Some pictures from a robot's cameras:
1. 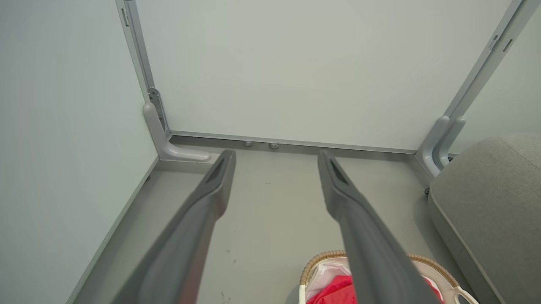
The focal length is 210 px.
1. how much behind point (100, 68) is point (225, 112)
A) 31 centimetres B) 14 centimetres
A
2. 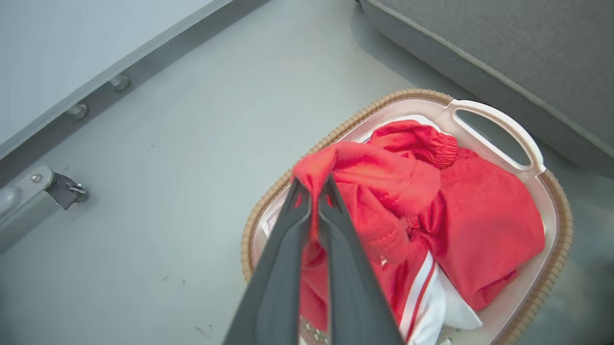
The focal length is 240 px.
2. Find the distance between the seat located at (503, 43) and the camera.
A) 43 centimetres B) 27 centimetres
B
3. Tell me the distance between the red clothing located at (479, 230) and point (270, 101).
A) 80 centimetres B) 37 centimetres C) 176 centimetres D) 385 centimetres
B
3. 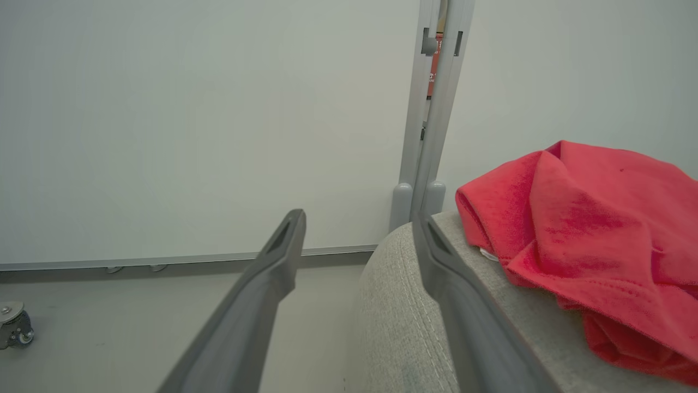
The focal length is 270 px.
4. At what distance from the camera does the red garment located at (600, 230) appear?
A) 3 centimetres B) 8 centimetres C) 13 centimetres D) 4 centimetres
C
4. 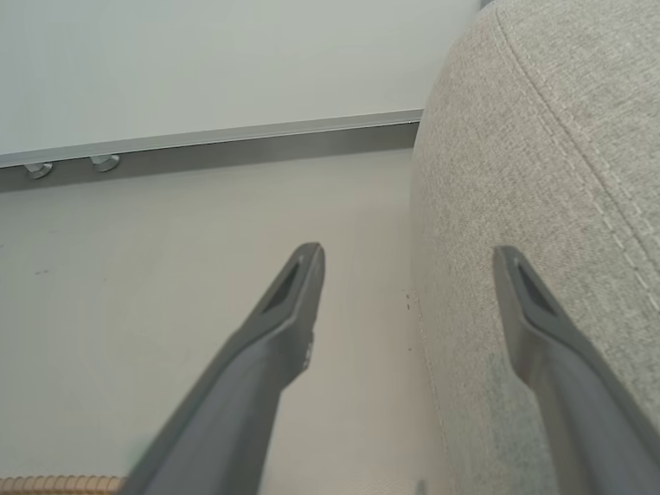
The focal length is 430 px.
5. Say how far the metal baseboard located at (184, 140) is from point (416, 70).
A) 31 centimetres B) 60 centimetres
A
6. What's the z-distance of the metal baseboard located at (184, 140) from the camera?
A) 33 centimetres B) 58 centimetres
B
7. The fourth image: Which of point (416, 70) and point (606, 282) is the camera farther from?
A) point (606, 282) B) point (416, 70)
B
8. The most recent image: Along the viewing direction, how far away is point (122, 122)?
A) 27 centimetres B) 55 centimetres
B
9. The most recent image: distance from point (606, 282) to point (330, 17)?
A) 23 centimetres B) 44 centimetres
B
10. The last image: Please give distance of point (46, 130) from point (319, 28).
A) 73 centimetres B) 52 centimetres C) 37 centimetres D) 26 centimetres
C
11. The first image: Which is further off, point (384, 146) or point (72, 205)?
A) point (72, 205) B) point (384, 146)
B
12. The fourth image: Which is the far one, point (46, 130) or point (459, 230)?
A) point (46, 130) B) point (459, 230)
A
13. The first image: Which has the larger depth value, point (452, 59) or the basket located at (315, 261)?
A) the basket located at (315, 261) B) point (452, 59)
B
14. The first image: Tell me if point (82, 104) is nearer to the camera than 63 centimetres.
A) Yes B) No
A
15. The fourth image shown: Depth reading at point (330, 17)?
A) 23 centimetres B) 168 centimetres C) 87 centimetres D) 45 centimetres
D
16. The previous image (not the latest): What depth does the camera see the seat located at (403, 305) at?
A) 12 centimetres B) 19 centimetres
B
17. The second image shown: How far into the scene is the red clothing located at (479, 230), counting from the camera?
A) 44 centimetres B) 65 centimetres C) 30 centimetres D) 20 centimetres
D
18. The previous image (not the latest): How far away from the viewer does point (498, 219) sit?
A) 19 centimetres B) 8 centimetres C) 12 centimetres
A
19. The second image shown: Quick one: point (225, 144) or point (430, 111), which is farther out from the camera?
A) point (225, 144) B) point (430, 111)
A
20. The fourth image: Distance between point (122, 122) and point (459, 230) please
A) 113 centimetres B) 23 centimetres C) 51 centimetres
C
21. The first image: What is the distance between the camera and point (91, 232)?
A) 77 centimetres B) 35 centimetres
B
